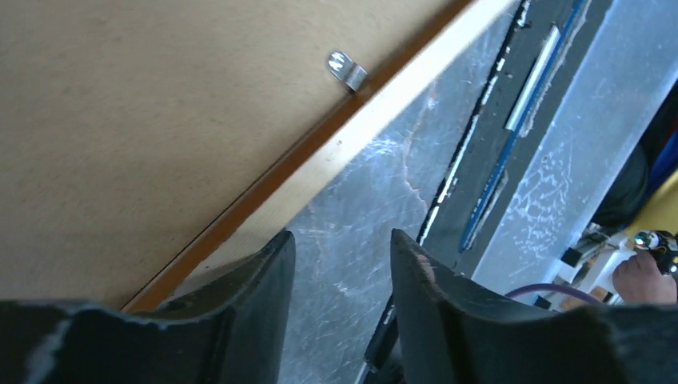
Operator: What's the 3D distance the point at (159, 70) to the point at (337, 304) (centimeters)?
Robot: 15.5 centimeters.
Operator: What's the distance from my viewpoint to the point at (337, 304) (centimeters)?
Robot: 20.2 centimeters.
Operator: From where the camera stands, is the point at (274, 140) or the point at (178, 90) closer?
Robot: The point at (178, 90).
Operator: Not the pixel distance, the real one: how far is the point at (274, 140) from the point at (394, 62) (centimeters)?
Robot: 5.9 centimeters.
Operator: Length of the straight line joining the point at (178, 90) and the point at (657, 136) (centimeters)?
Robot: 102.8 centimeters.
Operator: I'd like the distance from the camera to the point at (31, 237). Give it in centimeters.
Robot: 8.9 centimeters.
